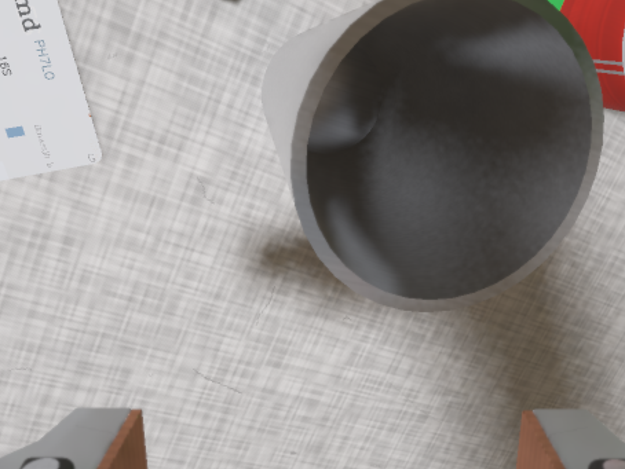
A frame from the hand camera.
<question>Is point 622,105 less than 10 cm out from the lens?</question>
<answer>no</answer>
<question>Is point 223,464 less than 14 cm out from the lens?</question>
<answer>no</answer>
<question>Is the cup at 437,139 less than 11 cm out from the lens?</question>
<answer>no</answer>
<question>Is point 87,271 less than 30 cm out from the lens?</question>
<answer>yes</answer>
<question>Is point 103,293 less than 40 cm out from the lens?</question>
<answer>yes</answer>
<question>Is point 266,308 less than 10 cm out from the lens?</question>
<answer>no</answer>
